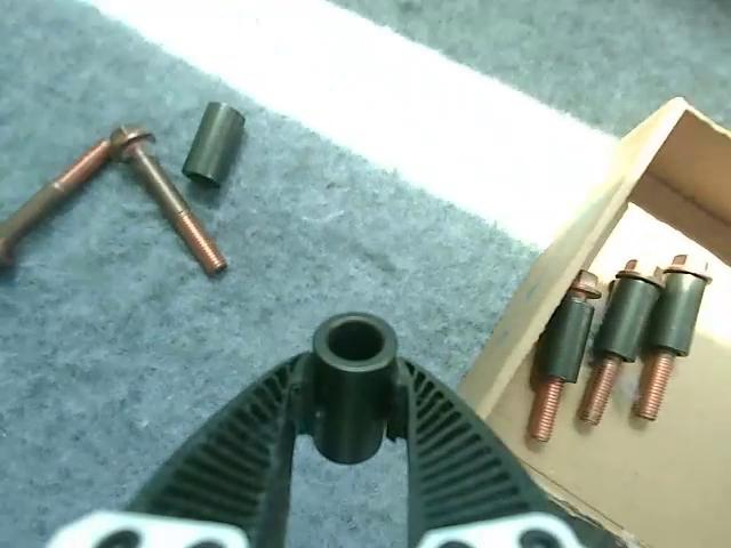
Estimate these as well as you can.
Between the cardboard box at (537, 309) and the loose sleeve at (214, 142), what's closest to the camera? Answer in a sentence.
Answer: The closer one is the cardboard box.
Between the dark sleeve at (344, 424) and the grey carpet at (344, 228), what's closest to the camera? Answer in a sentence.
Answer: The closer one is the dark sleeve.
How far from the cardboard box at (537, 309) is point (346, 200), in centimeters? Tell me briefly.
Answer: Around 10.1 cm, point to point.
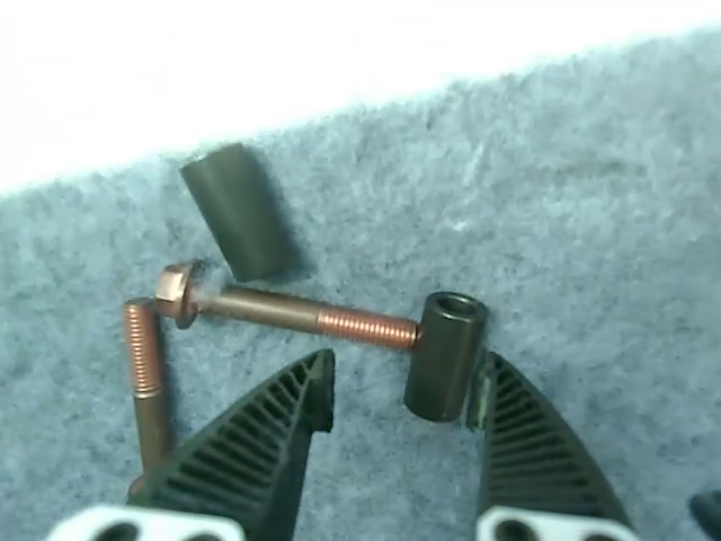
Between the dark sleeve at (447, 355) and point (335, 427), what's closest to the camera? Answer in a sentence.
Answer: The closer one is the dark sleeve at (447, 355).
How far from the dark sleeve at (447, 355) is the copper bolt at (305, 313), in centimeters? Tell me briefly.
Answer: Around 4.2 cm, point to point.
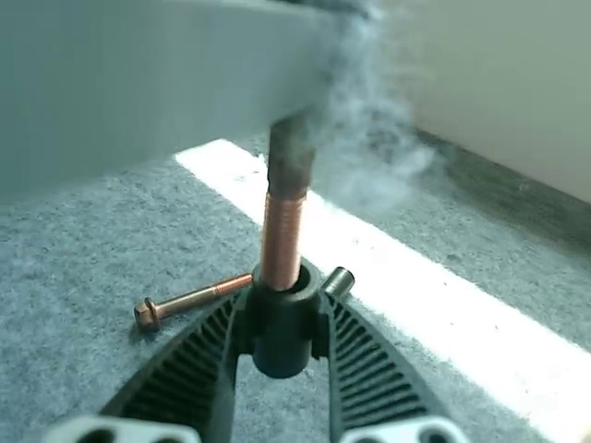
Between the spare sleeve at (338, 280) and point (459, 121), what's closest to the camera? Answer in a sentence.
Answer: The closer one is the spare sleeve at (338, 280).
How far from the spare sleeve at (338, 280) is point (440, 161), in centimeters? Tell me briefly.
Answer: Around 22.6 cm, point to point.
